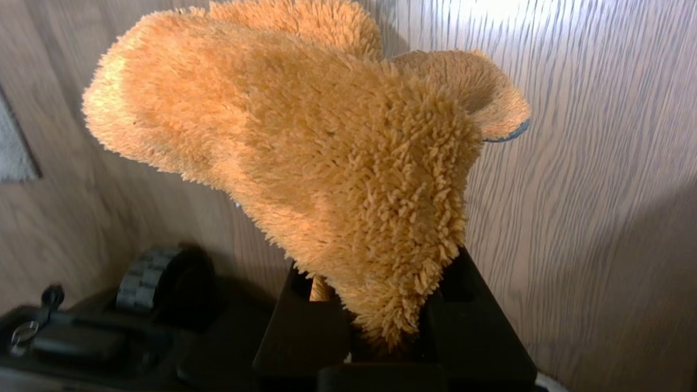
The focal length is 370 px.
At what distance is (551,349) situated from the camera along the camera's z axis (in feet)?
1.754

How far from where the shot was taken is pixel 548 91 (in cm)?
38.0

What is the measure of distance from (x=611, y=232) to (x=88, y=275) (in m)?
0.788

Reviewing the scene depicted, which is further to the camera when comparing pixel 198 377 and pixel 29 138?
pixel 29 138

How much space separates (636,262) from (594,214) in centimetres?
9.1

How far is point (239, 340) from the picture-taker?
0.434m

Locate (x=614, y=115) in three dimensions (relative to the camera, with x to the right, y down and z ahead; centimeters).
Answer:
(27.3, -8.3, 38.2)

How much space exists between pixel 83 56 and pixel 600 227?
65.6 centimetres

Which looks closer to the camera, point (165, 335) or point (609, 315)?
point (165, 335)

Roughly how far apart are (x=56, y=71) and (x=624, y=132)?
0.668 m

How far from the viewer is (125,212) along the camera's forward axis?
0.541 meters

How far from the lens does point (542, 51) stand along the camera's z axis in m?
0.365

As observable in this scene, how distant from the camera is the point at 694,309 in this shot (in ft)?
1.539

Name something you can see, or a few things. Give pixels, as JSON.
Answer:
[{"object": "cloth", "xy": [318, 151]}]

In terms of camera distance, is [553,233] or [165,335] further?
[553,233]

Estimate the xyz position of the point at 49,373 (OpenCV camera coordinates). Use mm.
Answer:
(-283, 169, 337)

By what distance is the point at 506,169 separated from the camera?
1.389 feet

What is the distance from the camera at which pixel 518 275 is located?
1.592 ft
